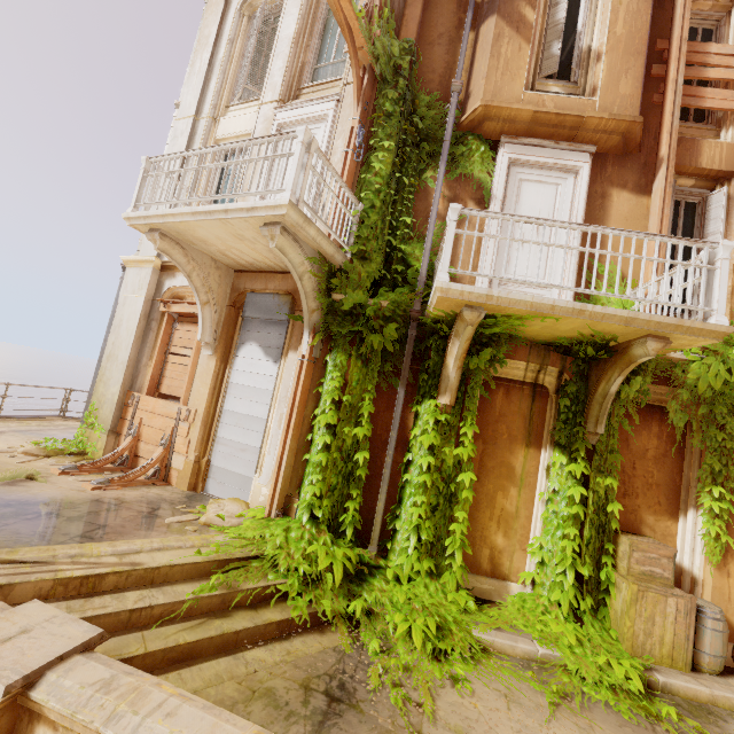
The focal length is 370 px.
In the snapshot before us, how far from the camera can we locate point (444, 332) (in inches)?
239

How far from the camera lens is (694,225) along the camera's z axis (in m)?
7.05

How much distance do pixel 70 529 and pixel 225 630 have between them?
2566 mm

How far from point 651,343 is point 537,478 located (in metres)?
2.77

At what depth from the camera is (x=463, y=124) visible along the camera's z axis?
695cm

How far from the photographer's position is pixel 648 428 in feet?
20.2

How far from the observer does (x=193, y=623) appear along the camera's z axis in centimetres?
394

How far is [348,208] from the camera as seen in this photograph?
639cm

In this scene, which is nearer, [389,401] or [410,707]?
[410,707]

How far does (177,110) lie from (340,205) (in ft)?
23.5

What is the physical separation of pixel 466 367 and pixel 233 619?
460 cm

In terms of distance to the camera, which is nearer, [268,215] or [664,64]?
[268,215]

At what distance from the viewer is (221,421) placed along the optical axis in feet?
24.4

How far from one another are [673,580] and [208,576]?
650 centimetres

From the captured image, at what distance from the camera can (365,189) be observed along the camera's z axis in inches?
265

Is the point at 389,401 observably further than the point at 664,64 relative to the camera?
No

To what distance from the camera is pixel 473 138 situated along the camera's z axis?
7016 millimetres

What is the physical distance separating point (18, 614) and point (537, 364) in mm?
6500

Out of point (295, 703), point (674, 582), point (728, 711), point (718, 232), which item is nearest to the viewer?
point (295, 703)

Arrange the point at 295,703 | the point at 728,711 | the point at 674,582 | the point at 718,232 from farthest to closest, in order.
the point at 718,232
the point at 674,582
the point at 728,711
the point at 295,703

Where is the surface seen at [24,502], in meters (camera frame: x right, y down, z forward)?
(-4.92, 1.95, 5.28)

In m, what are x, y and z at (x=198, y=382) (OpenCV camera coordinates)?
(-3.49, 0.32, 7.63)

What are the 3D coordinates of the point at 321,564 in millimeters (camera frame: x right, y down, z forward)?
(-625, 2731, 5066)
